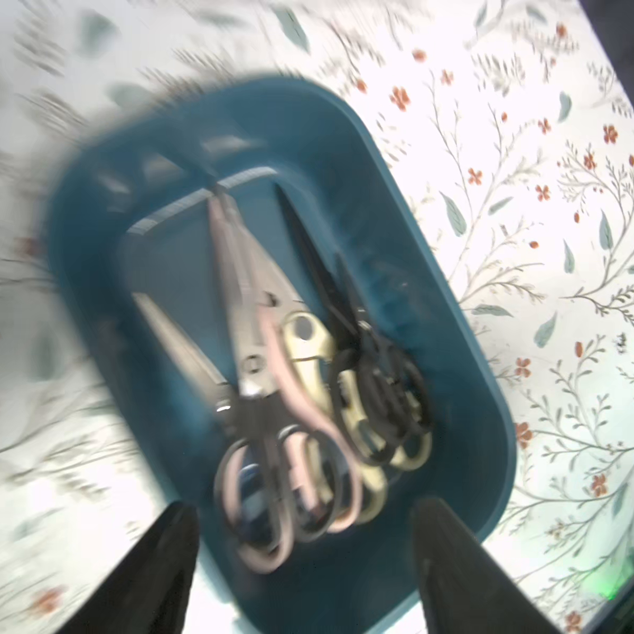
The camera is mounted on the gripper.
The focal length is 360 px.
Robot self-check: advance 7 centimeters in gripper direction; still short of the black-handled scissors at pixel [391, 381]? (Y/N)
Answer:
Y
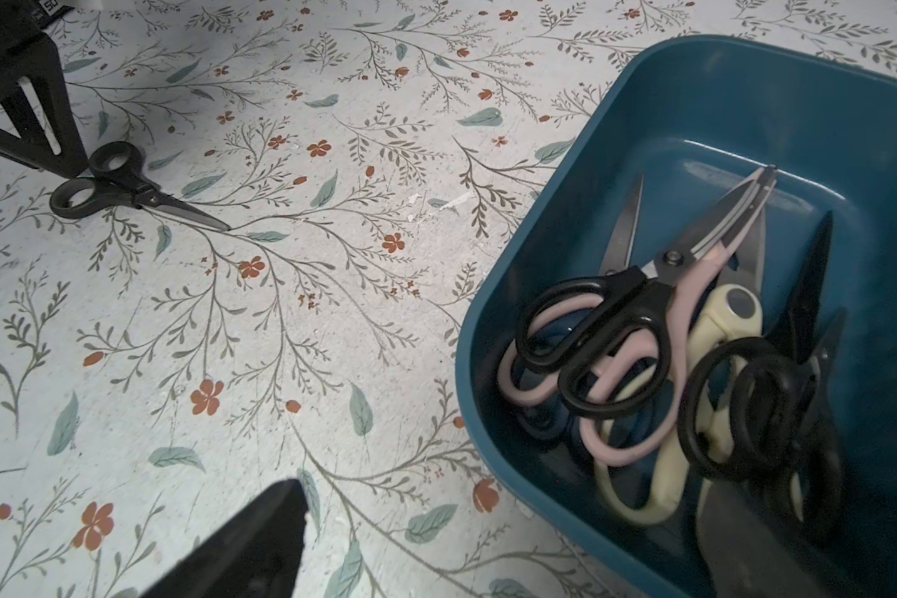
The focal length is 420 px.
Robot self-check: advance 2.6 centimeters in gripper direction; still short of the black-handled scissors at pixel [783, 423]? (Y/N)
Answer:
Y
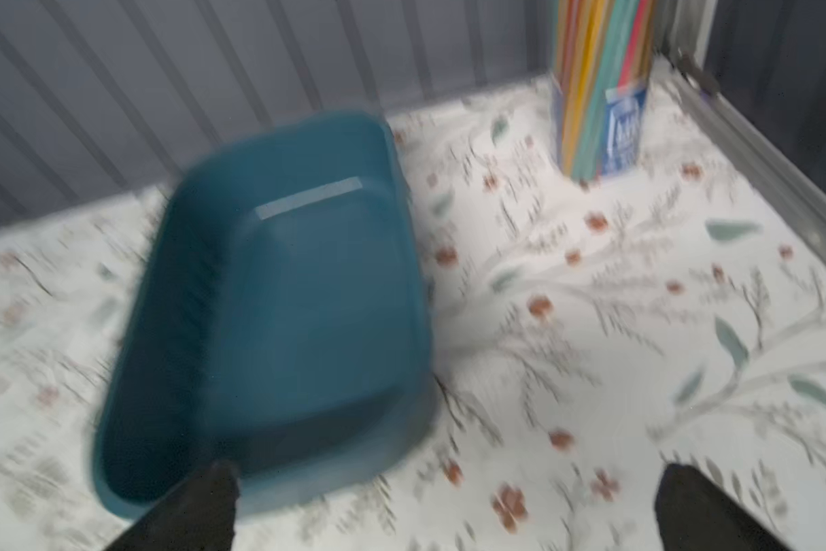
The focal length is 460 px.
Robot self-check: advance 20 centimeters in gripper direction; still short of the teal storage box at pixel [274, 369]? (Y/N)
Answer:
N
